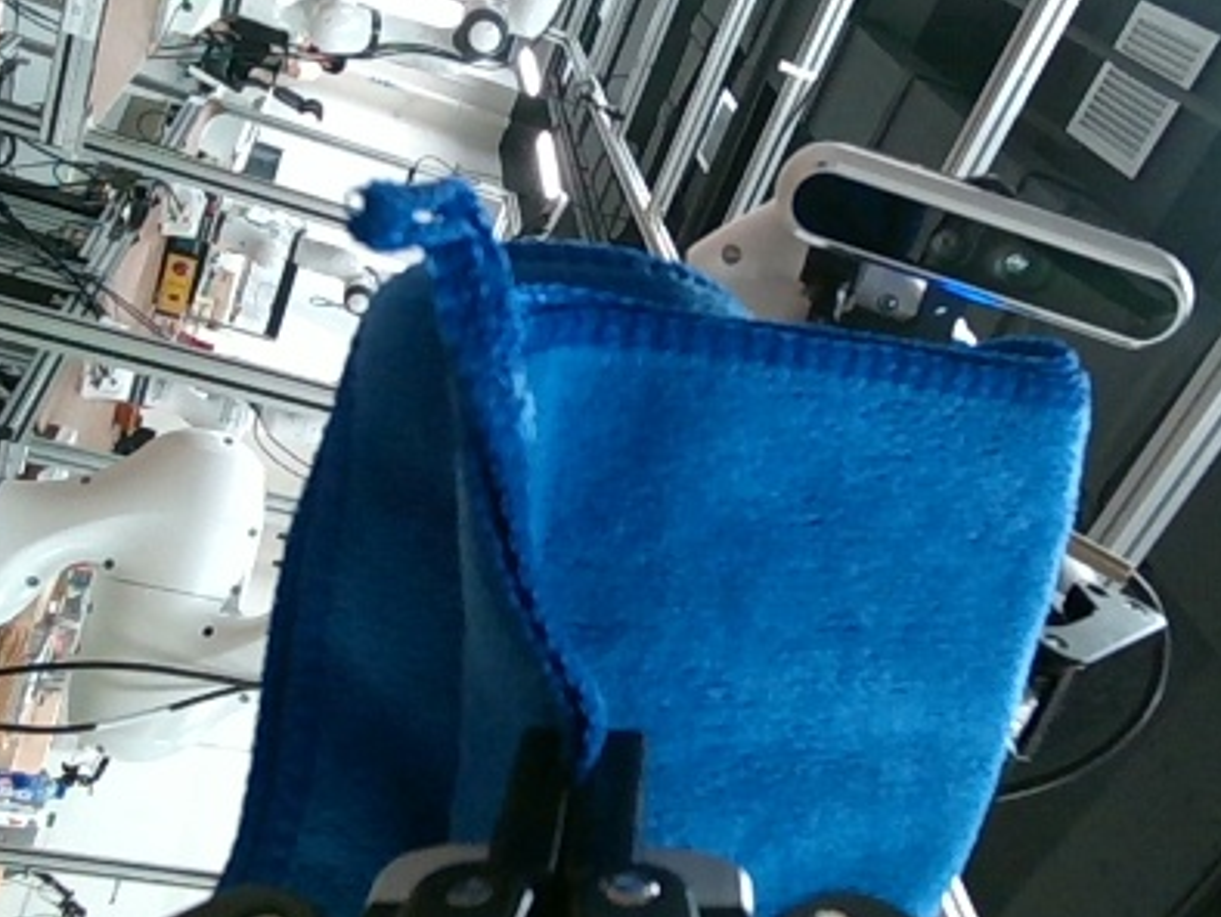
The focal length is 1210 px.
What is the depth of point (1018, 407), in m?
0.188
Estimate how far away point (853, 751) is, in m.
0.189
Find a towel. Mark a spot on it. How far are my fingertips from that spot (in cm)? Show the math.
Where the fingertips would meet: pixel (578, 845), depth ≈ 16.4 cm
Towel: pixel (739, 568), depth ≈ 18.0 cm
Forward = object depth - fingertip depth = 18.0 - 16.4 = 1.6 cm
Right of the fingertips ≈ 2.3 cm
Down from the fingertips ≈ -3.6 cm
Total distance = √(forward² + right² + down²) = √(1.6² + 2.3² + (-3.6)²) = 4.6 cm
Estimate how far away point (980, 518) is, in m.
0.189
